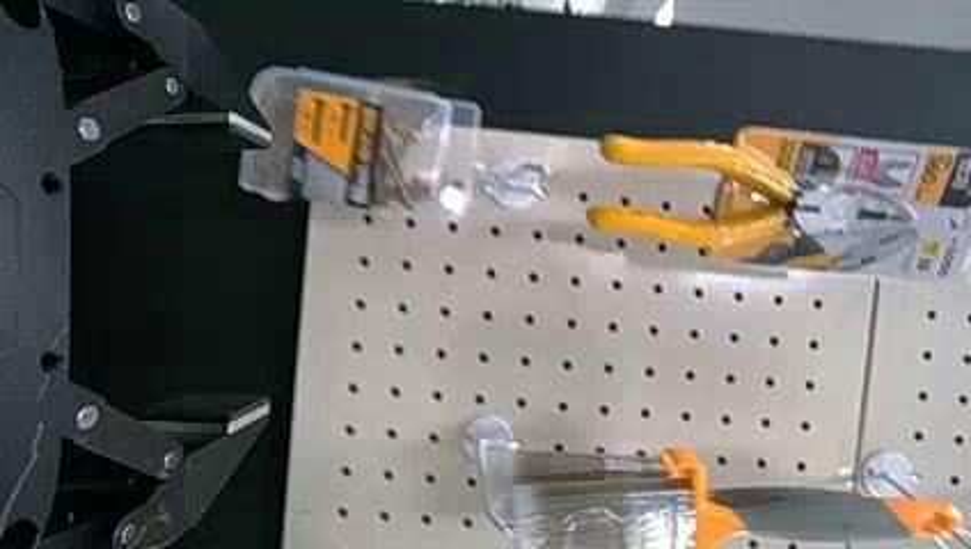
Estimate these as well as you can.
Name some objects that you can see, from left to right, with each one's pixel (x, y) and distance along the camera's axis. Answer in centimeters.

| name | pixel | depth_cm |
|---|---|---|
| white pegboard | [550, 325] | 34.5 |
| yellow handled pliers | [823, 209] | 24.9 |
| white pegboard | [919, 399] | 35.1 |

